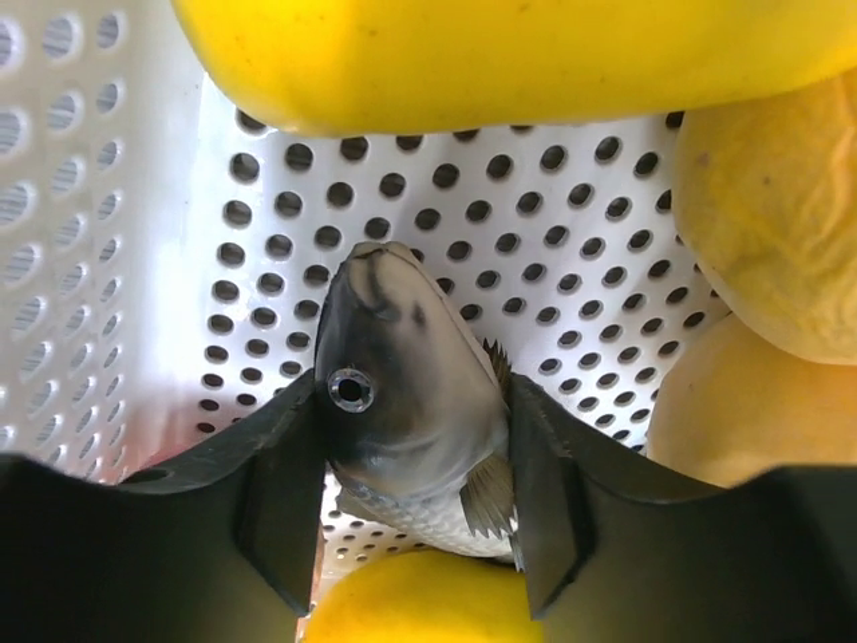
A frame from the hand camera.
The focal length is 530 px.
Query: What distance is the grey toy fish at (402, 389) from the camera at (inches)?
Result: Around 4.5 in.
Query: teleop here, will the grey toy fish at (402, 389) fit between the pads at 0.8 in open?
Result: Nope.
